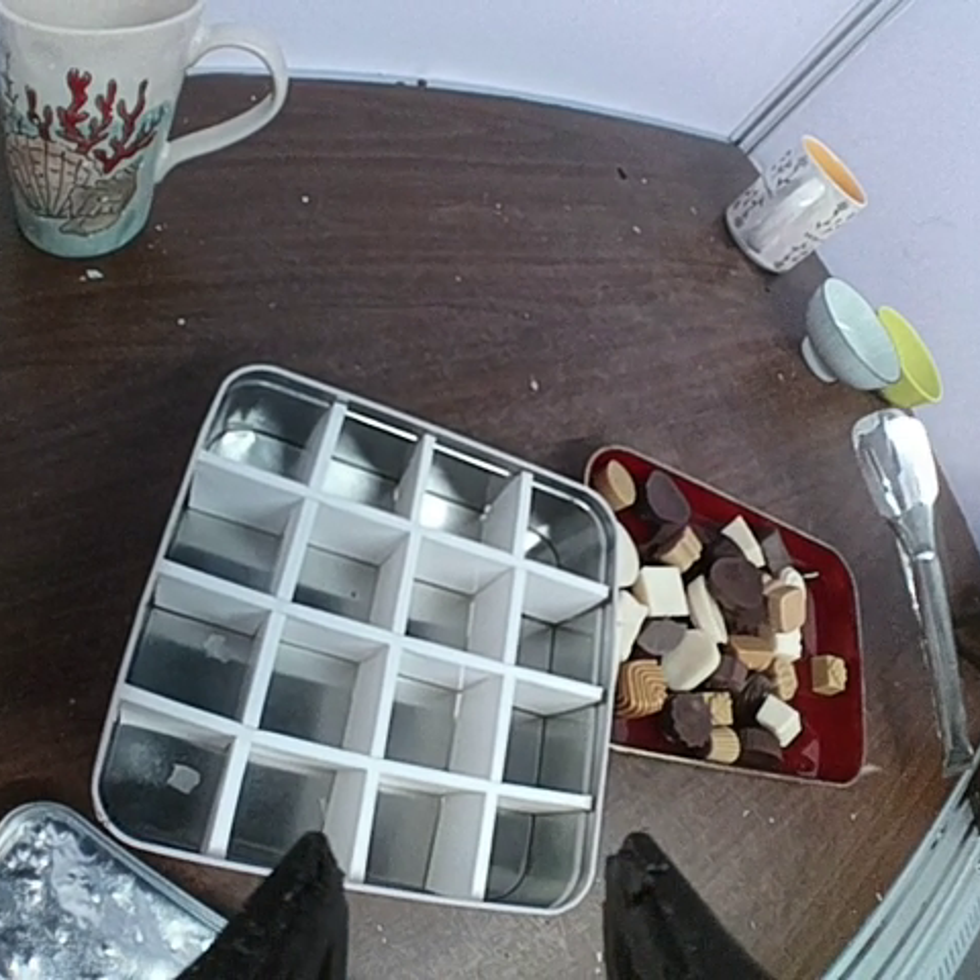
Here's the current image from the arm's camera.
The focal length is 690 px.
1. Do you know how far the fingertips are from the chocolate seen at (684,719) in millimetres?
260 mm
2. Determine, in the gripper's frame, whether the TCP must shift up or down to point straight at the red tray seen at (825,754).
down
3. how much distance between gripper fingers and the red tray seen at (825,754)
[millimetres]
386 mm
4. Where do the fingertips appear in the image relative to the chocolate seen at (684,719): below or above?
below
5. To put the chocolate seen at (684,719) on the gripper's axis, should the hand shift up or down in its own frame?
down
